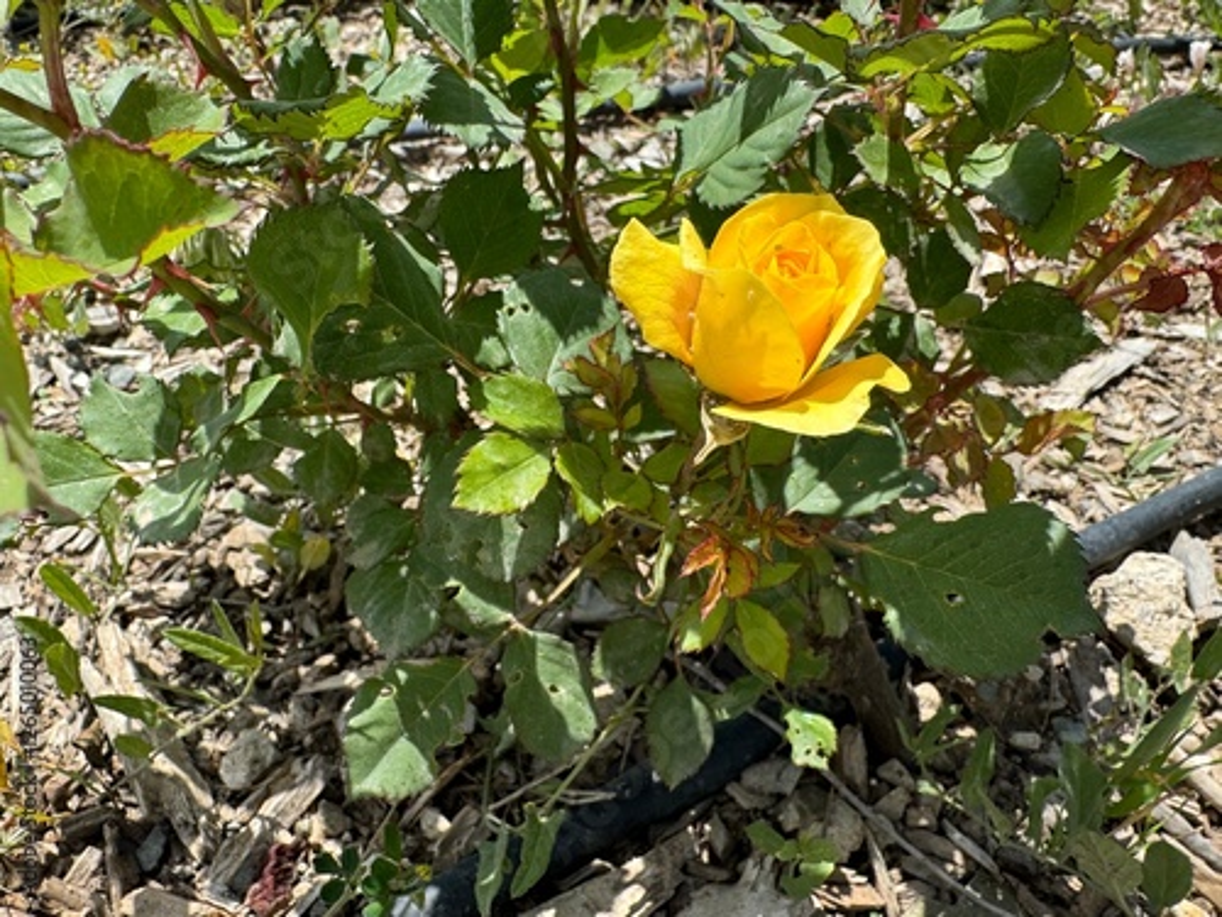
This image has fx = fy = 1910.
Test: the yellow rose seen at column 766, row 309 width greater than 20 centimetres? Answer: Nope
Does the green leaf seen at column 978, row 588 have a width larger than 9.5 centimetres? Answer: Nope
I'm trying to figure out if the green leaf seen at column 978, row 588 or the yellow rose seen at column 766, row 309 is closer to the camera. Which? Answer: yellow rose
Actual length of the rose petal seen at column 824, row 399, please. Measure in centimetres. Digits only. Answer: 4.0
I'm wondering how far the yellow rose seen at column 766, row 309 is from the rose petal seen at column 824, row 399. Measure in centimetres. Digits only. Answer: 2.6
